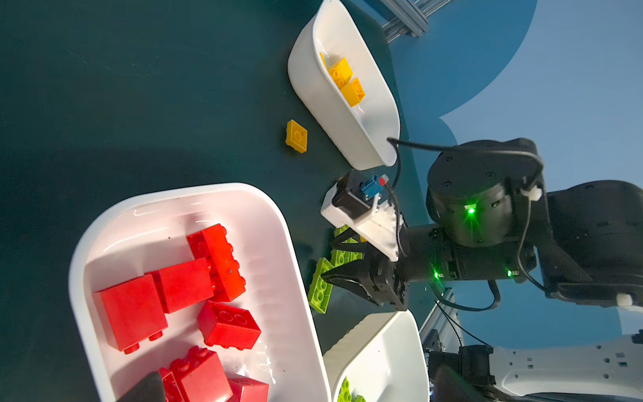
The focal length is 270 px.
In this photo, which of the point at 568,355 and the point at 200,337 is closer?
the point at 200,337

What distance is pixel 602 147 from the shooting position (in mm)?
628

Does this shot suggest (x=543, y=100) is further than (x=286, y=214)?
Yes

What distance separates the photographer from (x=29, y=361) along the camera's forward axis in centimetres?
14.3

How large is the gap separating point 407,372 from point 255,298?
1.026ft

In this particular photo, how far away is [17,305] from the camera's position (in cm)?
14.5

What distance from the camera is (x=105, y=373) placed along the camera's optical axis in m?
0.126

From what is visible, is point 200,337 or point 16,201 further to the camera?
point 200,337

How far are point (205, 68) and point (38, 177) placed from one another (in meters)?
0.182

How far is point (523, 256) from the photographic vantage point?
0.232 m

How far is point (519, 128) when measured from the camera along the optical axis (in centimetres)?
69.2

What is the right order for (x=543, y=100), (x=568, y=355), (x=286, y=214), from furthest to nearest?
(x=543, y=100), (x=568, y=355), (x=286, y=214)

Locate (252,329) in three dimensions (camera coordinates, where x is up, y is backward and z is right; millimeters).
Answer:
(-107, -227, -62)

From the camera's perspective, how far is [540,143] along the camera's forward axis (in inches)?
26.66

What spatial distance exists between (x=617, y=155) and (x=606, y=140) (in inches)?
1.40

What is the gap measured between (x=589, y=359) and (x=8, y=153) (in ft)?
2.252

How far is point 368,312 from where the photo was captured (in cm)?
44.3

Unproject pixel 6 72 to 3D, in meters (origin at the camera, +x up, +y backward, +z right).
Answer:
(0.079, -0.166, -0.206)

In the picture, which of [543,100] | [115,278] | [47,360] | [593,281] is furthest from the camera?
[543,100]

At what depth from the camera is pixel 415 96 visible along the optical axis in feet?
2.615

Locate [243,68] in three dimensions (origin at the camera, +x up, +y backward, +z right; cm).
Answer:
(14.9, -33.3, -9.7)

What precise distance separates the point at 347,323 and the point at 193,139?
311 millimetres

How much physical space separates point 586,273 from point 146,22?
41.4 centimetres
